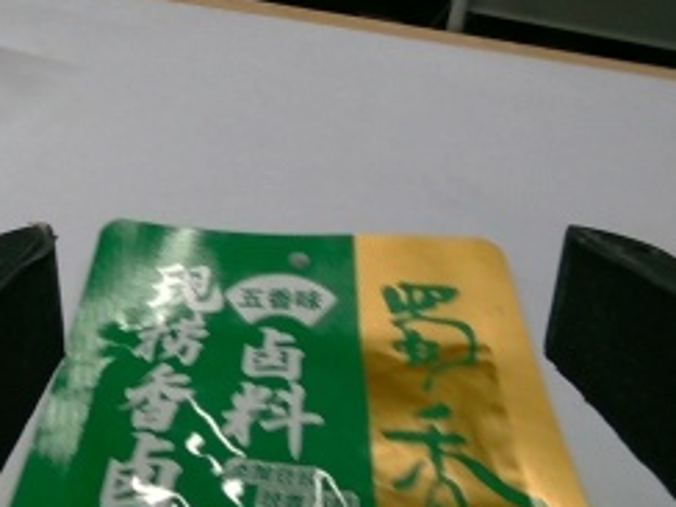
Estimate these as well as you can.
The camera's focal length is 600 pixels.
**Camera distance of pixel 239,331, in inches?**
approx. 8.4 inches

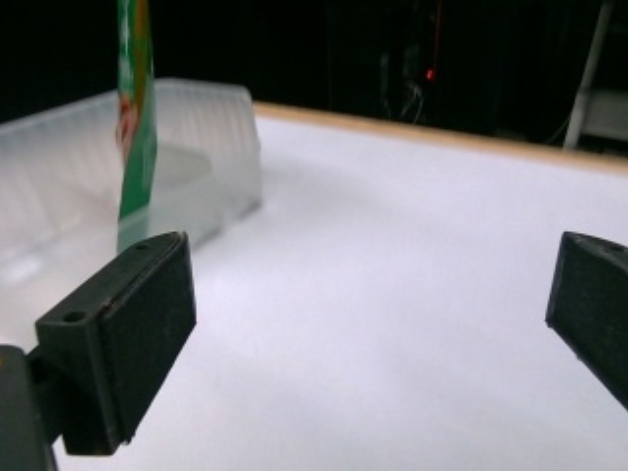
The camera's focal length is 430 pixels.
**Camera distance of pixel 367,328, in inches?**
approx. 9.6 inches

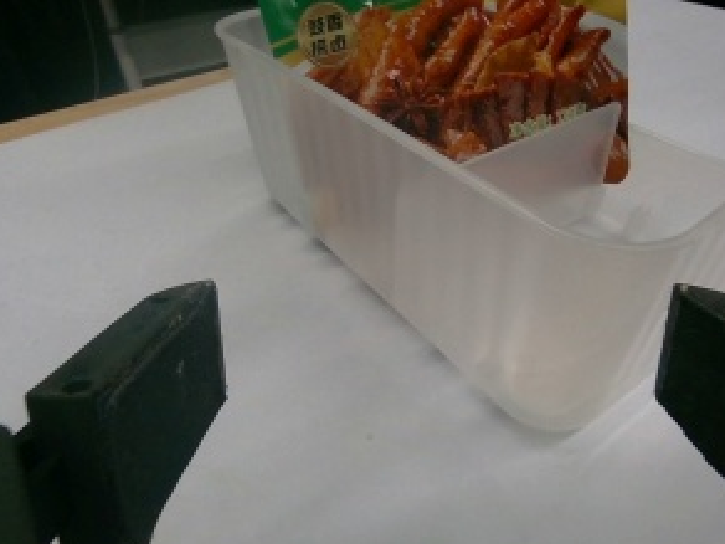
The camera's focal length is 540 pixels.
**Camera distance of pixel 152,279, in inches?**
approx. 10.5 inches

